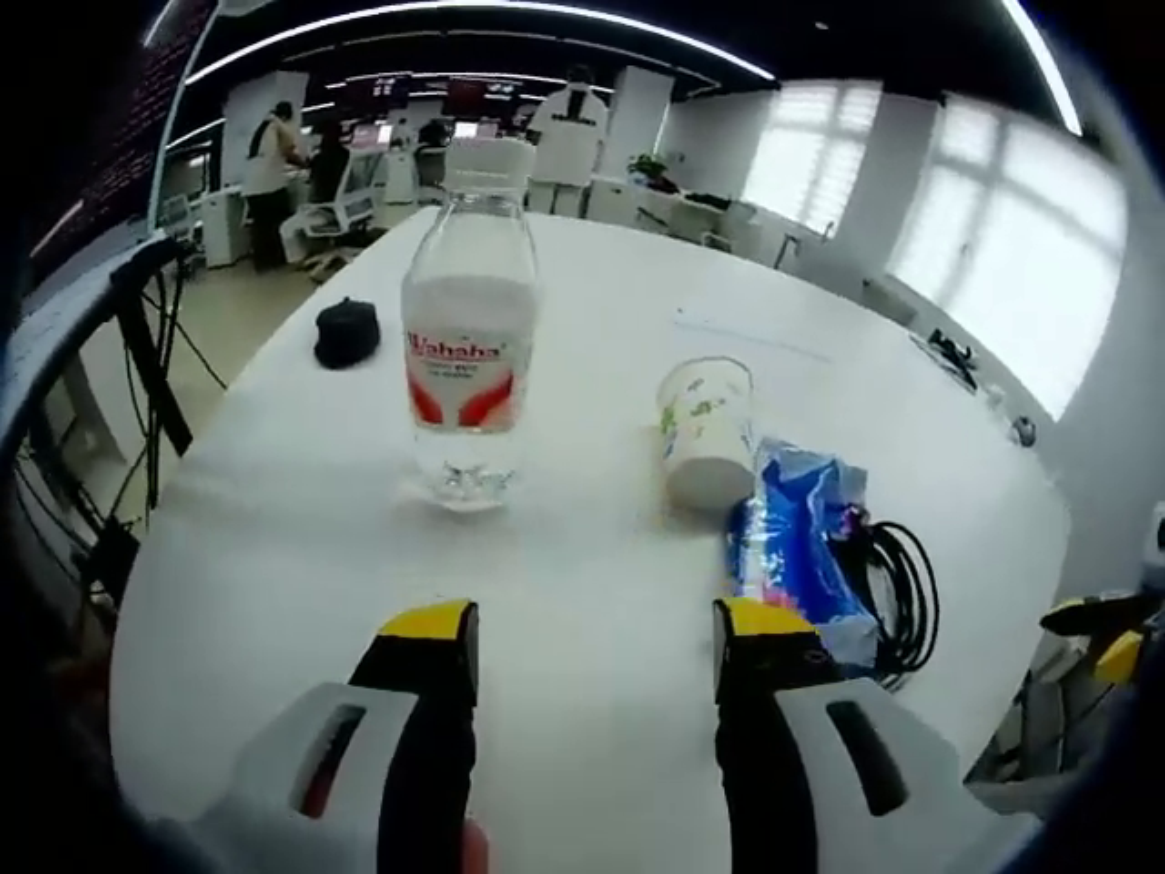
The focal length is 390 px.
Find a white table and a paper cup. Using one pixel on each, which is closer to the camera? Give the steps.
White table: at (601, 601), depth ≈ 17.9 cm
Paper cup: at (705, 430), depth ≈ 21.3 cm
Compare the depths: 17.9 < 21.3
Closer to the camera: white table
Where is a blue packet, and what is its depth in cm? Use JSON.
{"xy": [794, 538], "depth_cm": 20.2}
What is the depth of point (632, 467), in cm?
25.5
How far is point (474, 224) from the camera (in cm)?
11.2
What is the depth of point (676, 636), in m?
0.171
